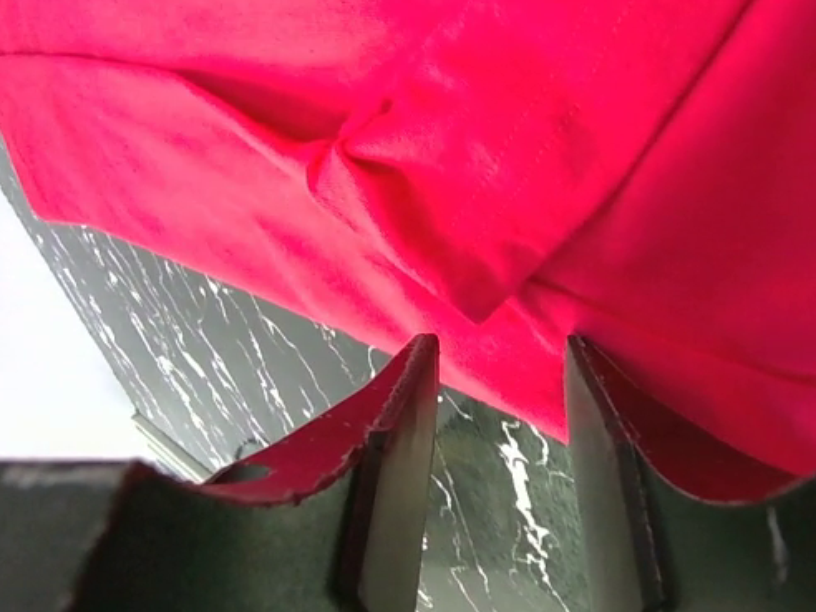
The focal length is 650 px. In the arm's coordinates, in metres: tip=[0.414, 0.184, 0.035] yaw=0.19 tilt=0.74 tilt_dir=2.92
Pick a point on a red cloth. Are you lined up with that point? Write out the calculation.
Red cloth: at (687, 113)
Going straight down, the gripper lands at: (532, 321)
Gap right in the picture ~ 0.031 m
Gap up in the picture ~ 0.060 m
Picture right, in the arm's axes = (cos(yaw), sin(yaw)) = (cos(0.19), sin(0.19)) = (0.982, 0.189)
Picture up, in the arm's axes = (-sin(yaw), cos(yaw)) = (-0.189, 0.982)
Move = gap right * picture right + gap up * picture up = 0.031 * (0.982, 0.189) + 0.060 * (-0.189, 0.982) = (0.019, 0.065) m
Goal = tip + move = (0.414, 0.184) + (0.019, 0.065) = (0.433, 0.249) m
Length of the move = sqrt(0.019**2 + 0.065**2) = 0.068 m
Lined up (within 0.02 m)? 0.068 >= 0.02, so no
